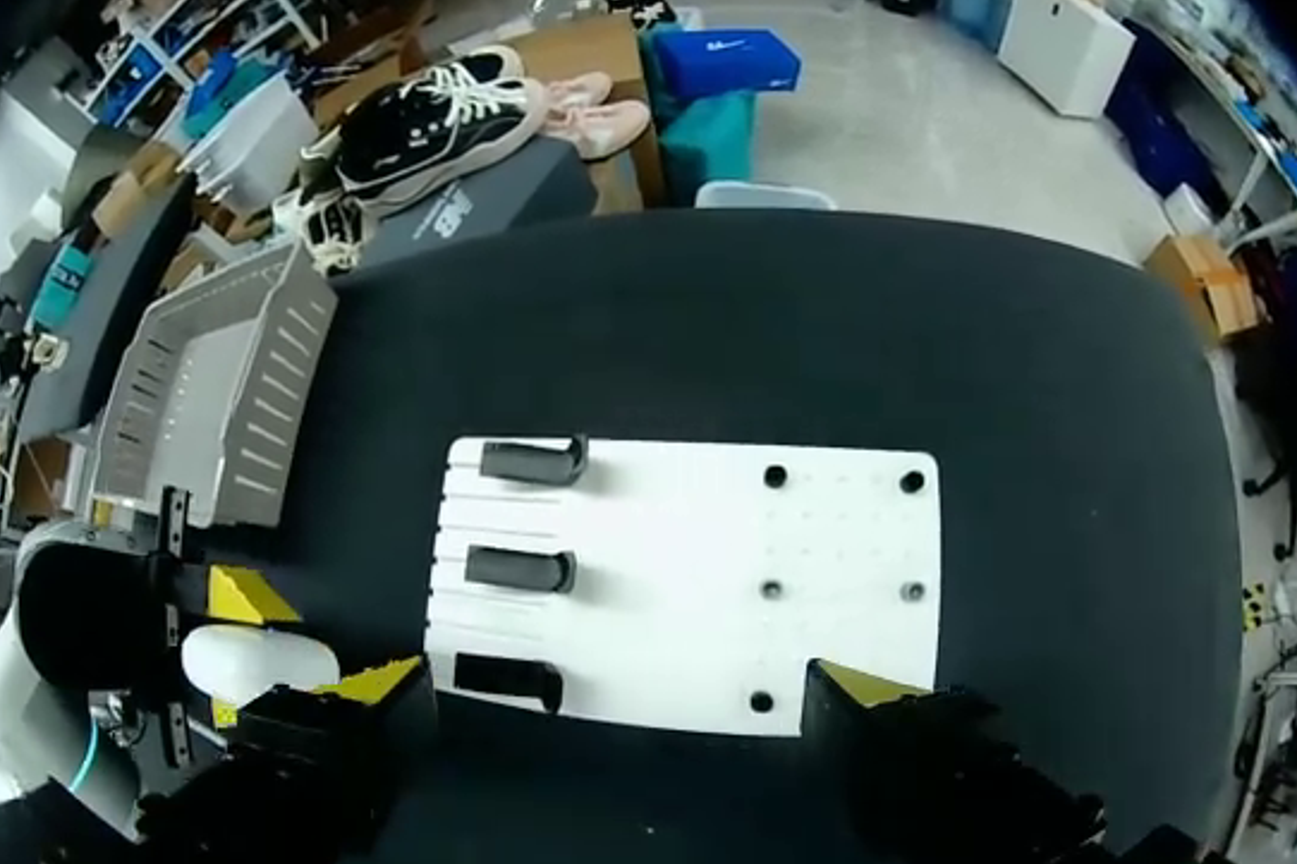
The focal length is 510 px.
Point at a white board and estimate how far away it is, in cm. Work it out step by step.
Position in the image: (666, 635)
Edge pixels: (678, 729), (689, 444)
Apparent span = √((689 - 678)² + (729 - 444)²) = 285 px
True span ≈ 15.9 cm
Depth = focal length × true span / apparent span = 510 × 15.9 / 285 = 28.5 cm
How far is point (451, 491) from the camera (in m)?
0.31
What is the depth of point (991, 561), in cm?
23.8
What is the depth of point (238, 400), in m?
0.28
